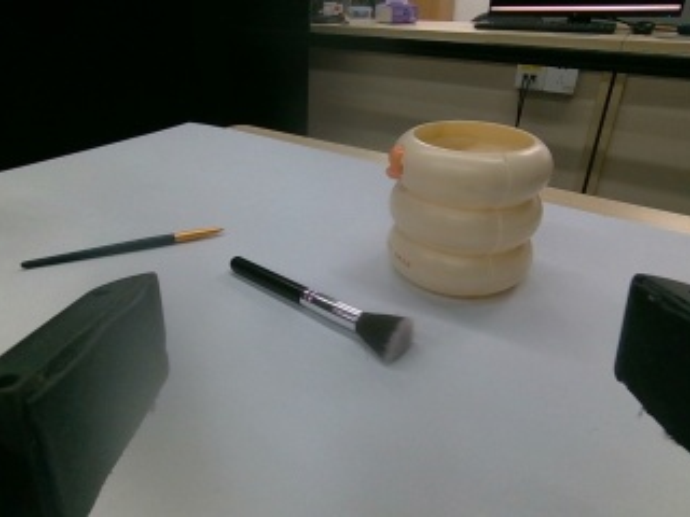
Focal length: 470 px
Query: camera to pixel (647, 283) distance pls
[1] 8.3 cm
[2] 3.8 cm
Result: 1
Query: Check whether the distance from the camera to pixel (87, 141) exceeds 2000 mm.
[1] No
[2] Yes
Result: 1
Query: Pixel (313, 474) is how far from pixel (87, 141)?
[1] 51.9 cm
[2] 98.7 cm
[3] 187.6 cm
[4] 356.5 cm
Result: 2
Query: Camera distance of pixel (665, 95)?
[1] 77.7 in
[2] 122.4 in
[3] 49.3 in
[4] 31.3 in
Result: 3
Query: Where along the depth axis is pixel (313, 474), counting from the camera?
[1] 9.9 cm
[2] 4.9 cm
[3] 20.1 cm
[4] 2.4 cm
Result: 3
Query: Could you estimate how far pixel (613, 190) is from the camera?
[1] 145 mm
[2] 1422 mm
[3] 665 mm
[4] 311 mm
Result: 2
